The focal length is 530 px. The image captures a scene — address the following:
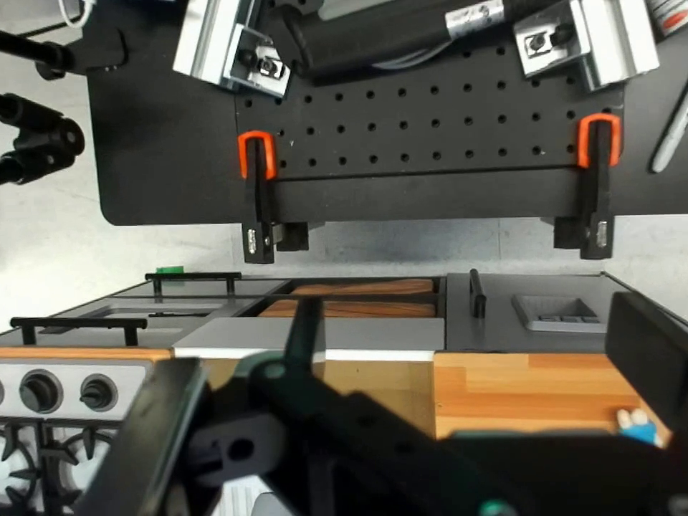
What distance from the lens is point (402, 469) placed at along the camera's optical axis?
0.253 feet

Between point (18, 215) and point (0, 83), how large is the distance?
321mm

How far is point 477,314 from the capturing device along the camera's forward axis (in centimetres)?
71.6

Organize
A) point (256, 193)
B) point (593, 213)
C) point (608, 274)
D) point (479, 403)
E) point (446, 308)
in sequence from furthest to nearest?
point (608, 274)
point (446, 308)
point (479, 403)
point (256, 193)
point (593, 213)

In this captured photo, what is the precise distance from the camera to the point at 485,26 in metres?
0.34

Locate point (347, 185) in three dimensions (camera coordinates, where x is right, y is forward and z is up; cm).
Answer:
(0.3, 42.2, 5.8)

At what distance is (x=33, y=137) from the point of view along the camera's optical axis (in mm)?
436

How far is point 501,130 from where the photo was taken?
0.38 metres

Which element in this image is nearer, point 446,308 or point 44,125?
point 44,125

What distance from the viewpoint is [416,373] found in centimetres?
61.8

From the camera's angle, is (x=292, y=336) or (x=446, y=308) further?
(x=446, y=308)

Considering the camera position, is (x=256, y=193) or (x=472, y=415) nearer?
(x=256, y=193)

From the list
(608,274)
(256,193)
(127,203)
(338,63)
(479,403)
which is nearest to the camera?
(338,63)

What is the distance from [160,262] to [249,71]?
1009mm

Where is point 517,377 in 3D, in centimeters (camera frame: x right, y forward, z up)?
(19.2, 56.6, -13.2)

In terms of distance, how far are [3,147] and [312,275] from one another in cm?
84.5

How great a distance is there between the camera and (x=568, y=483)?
8.1cm

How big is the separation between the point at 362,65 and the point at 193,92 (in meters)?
0.16

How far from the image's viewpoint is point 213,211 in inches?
18.40

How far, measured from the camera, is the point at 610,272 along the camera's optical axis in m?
1.05

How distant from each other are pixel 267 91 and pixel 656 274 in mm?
948

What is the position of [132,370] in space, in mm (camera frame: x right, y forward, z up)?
(-268, 693, -143)

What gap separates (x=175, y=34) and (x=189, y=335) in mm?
434
